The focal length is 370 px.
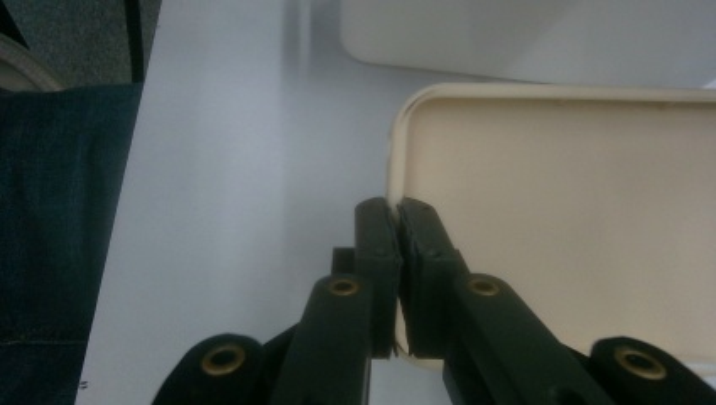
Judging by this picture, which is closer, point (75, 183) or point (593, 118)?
point (593, 118)

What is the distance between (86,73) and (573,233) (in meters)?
1.38

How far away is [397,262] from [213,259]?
12.7 cm

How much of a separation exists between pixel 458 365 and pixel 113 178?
25.2 cm

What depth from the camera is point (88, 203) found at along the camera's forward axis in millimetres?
235

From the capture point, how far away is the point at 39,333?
0.730 feet

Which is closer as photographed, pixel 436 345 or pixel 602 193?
pixel 436 345

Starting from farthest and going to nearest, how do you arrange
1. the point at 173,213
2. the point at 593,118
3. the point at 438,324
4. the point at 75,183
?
the point at 75,183, the point at 173,213, the point at 593,118, the point at 438,324

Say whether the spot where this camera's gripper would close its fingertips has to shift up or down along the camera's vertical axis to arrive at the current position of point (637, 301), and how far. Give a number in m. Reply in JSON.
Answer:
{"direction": "down", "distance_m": 0.025}

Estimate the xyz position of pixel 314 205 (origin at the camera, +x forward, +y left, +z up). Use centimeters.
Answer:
(19.4, 2.2, -0.2)

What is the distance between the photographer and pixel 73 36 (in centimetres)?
113.5

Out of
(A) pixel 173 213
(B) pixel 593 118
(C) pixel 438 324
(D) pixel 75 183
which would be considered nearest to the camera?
(C) pixel 438 324

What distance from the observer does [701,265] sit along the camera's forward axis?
0.12m

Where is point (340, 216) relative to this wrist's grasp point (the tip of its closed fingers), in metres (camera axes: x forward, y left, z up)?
(0.081, 0.018, -0.001)

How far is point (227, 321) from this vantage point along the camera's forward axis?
6.53 inches

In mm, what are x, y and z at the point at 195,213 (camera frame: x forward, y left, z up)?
(183, 81, -6)

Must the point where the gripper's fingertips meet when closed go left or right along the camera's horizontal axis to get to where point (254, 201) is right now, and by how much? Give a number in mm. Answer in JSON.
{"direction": "left", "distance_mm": 62}

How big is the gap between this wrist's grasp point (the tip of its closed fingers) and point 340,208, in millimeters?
85

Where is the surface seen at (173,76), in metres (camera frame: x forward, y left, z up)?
(0.214, 0.108, 0.073)

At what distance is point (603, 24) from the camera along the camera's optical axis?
0.21 metres

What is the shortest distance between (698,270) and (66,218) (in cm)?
31.6

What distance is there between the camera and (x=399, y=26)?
8.20 inches

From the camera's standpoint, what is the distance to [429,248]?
77mm

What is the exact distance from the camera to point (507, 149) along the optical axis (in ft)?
0.35

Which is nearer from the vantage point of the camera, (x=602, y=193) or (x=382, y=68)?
(x=602, y=193)

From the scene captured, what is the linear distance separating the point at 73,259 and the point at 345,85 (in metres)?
0.20

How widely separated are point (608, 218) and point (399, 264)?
7.6 cm
